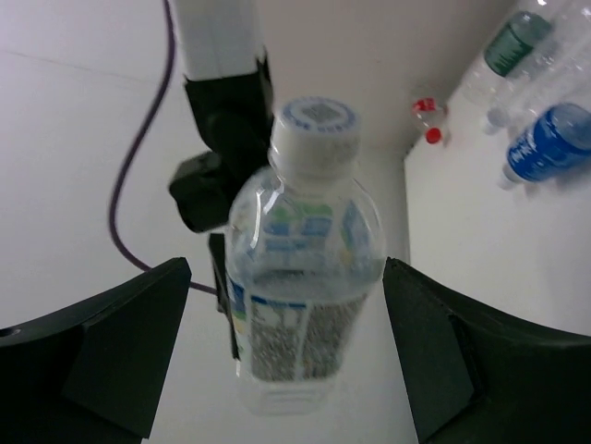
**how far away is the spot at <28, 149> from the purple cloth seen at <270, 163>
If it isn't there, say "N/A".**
N/A

**Find a blue bottle and give the pixel. If it isn't there, say "N/A".**
<549, 143>

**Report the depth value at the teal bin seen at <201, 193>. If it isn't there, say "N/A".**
N/A

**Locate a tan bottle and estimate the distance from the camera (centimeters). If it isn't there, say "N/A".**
N/A

